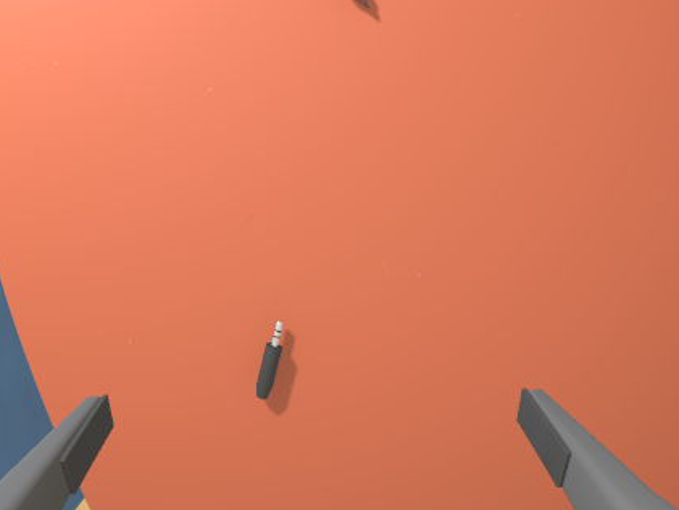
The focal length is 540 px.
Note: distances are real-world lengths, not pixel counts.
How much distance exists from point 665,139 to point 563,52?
0.258 feet

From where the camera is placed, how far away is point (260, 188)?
27.6 cm

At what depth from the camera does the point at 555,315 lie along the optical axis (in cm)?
28.3

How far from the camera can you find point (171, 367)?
294mm

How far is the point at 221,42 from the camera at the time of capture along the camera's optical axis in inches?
10.37

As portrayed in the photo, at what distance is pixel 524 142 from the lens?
0.880 feet

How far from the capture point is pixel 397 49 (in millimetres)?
262

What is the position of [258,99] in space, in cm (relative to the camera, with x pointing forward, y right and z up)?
(26.8, -4.1, 8.1)

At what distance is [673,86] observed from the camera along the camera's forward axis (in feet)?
0.85

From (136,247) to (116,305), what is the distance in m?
0.04

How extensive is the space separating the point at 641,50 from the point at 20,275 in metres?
0.39

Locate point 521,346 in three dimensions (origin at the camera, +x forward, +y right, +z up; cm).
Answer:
(28.7, 10.3, -5.1)

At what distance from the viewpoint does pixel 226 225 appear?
279 millimetres
